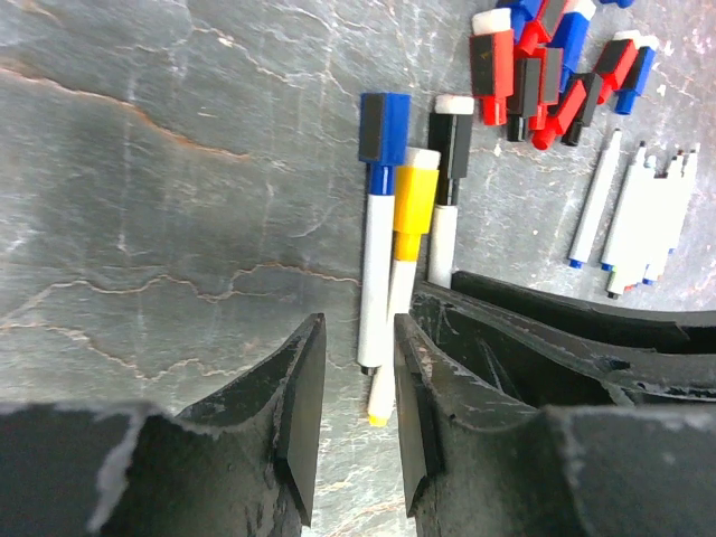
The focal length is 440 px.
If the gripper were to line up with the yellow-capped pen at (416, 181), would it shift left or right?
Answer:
Right
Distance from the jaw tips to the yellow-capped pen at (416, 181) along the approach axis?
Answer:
About 42mm
